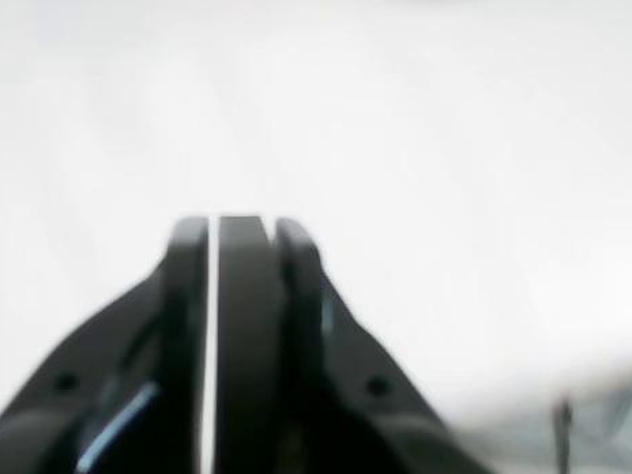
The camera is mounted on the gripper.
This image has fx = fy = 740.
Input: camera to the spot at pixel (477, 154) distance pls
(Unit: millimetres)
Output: 219 millimetres
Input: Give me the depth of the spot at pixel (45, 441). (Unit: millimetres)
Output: 71 millimetres
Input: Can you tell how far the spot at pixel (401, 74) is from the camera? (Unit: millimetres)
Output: 224 millimetres
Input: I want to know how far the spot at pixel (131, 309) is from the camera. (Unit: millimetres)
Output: 96 millimetres
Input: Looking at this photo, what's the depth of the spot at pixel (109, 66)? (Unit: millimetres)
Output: 210 millimetres
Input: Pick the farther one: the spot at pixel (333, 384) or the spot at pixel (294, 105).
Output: the spot at pixel (294, 105)
